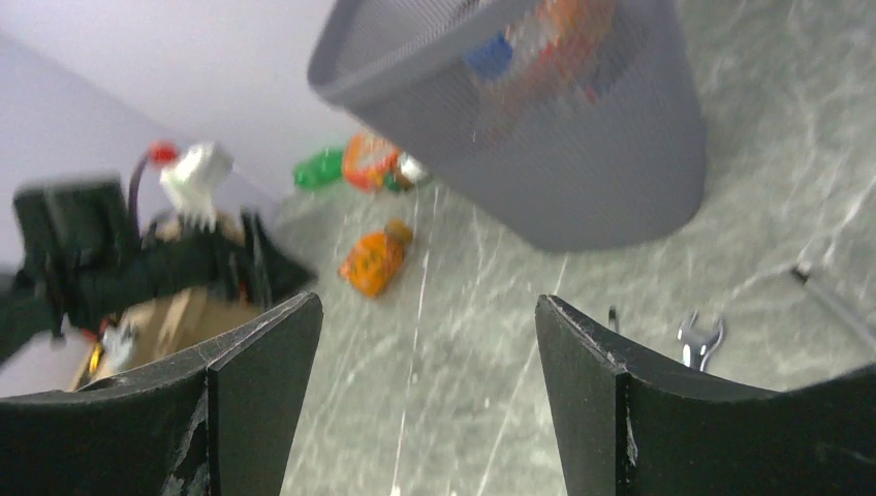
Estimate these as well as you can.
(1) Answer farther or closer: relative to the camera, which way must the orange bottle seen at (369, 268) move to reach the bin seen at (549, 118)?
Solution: closer
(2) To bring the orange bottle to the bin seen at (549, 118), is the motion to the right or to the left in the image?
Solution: right
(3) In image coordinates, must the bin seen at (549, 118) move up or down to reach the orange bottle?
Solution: down
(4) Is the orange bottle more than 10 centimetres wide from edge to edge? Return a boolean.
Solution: False
